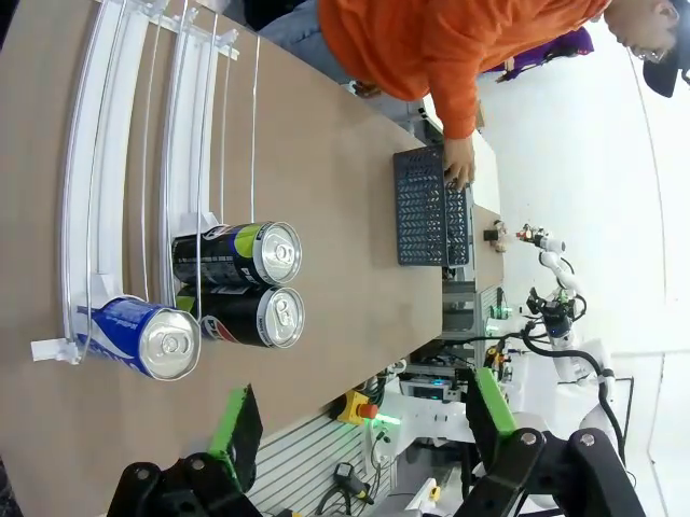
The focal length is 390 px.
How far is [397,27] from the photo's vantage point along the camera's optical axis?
2.214 feet

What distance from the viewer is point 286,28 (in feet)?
2.44

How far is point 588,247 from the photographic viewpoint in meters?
3.76

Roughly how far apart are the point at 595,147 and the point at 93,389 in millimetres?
4724

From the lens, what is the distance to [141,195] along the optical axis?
1.203 ft

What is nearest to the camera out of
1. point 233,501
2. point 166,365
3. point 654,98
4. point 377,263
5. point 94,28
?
point 233,501

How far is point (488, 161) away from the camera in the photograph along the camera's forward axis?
9.989 ft

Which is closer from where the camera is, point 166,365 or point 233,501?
point 233,501

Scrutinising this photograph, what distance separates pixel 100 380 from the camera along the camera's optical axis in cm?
31.7

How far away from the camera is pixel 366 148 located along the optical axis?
2.646 ft

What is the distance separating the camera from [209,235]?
360 millimetres

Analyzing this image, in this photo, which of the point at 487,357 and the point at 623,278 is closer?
the point at 487,357

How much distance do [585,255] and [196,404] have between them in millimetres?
4413

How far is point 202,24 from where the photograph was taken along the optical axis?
41.8cm

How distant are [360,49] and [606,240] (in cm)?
407.9

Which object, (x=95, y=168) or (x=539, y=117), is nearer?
(x=95, y=168)

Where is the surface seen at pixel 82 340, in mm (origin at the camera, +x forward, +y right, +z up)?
(293, -237, -69)

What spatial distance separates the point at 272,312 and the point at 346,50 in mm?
643

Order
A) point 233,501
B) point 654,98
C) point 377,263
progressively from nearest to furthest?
point 233,501 < point 377,263 < point 654,98

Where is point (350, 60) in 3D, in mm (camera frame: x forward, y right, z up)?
(758, 13, 434)

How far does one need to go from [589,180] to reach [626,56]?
5.504 ft

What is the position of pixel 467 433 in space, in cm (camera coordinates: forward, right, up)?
(95.5, 33.1, -45.7)

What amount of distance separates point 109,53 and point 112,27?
3.4cm
